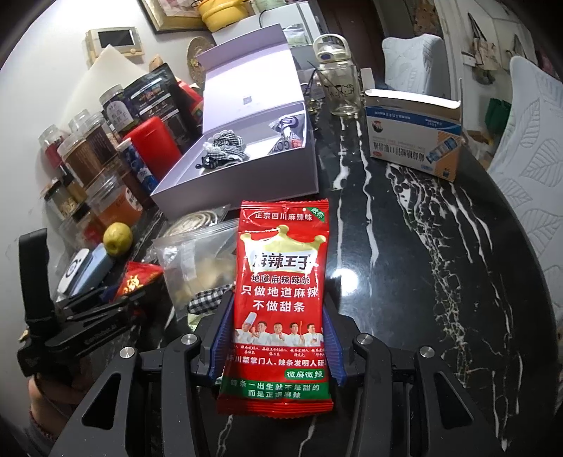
Question: If I'm looking through this camera, how far away is the point at 127,212 (cm)? Leave out the unit.
Answer: 31.7

Question: Find the distance between the point at 155,270 and the camera. [cm] Leave out the unit.
Answer: 21.1

Question: Based on this photo, what's the distance between the point at 175,296 and the point at 385,240 (cm)? Leave out the unit.
Answer: 19.3

Question: Looking at this photo, is the point at 148,101 or the point at 175,296 farther from where the picture was taken?
Answer: point at 148,101

Question: For this image, determine the depth of the point at 114,303. [cm] Leave out the unit.
Answer: 14.8

Question: Not the pixel distance, the real one: how far is the point at 177,273 from the point at 127,212 (cm)? Leave out the unit.
Answer: 24.1

Question: What's the depth to the point at 177,273 (cm)? Leave out the unit.
Answer: 17.6

